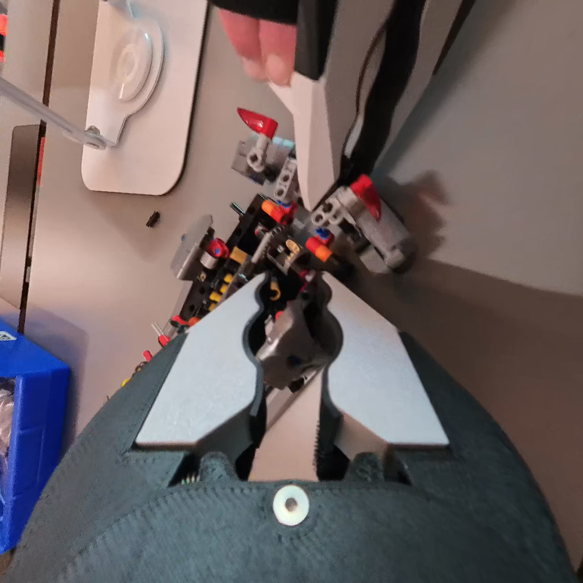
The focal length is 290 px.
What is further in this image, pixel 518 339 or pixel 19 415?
pixel 19 415

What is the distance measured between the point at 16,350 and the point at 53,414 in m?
0.094

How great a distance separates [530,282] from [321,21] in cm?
13.4

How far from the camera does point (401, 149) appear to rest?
0.165 meters

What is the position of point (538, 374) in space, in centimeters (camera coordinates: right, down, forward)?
(11.3, 3.9, 12.9)

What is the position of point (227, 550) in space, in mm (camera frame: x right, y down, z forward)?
(-10, 40, 42)

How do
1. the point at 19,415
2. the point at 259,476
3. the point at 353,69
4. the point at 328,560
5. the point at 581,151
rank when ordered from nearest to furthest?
the point at 328,560
the point at 353,69
the point at 581,151
the point at 259,476
the point at 19,415

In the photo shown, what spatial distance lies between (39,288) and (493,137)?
0.504 meters

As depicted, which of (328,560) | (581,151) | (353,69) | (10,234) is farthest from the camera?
(10,234)

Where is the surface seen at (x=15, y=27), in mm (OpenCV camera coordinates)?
(-400, -380, 441)

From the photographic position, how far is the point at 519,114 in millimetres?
139

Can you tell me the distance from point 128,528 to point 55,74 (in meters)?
0.526

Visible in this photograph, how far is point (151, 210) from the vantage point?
10.78 inches

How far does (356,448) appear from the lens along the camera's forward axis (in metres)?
0.066

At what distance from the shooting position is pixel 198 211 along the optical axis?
24.3cm

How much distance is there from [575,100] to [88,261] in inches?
16.03

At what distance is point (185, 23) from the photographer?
0.832 feet

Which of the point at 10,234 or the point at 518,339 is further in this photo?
the point at 10,234

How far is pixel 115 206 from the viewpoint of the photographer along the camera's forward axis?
30.4 cm

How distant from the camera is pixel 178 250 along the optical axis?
182mm

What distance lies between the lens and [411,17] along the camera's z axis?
0.114m

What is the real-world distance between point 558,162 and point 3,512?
1.774ft
